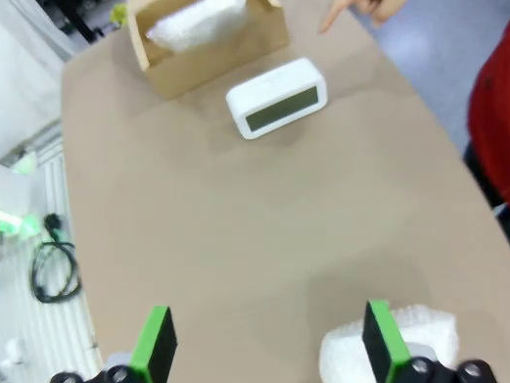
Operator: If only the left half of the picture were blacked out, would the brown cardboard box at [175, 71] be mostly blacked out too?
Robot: Yes
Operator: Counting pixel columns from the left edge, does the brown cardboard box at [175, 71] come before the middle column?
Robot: Yes
